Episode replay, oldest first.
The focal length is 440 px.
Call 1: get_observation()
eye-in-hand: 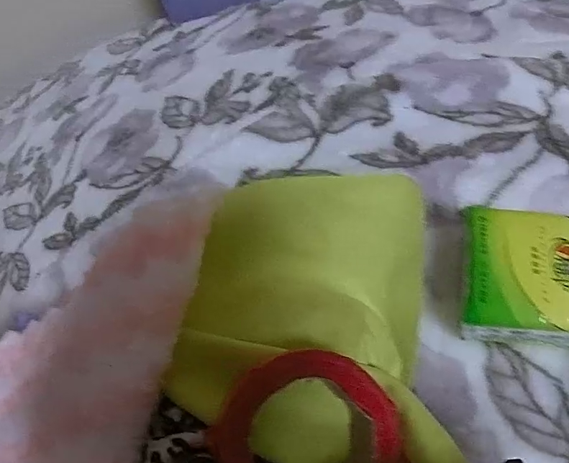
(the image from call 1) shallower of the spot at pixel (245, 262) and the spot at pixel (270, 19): the spot at pixel (245, 262)
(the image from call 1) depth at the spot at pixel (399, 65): 0.244 m
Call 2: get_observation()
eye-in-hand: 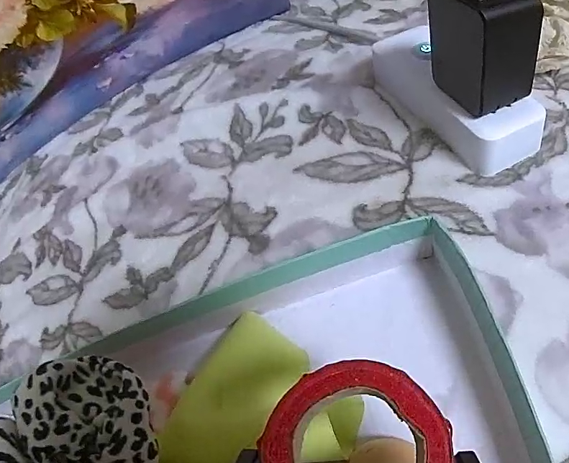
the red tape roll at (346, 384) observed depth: 0.109 m
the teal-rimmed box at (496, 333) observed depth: 0.147 m
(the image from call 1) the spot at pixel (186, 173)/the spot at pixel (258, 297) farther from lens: the spot at pixel (186, 173)
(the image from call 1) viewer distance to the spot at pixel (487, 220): 0.145 m
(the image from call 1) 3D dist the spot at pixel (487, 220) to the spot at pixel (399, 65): 0.138 m
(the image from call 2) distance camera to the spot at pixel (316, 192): 0.248 m
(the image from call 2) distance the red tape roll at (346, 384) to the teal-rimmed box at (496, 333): 0.073 m
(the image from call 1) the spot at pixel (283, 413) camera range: 0.107 m
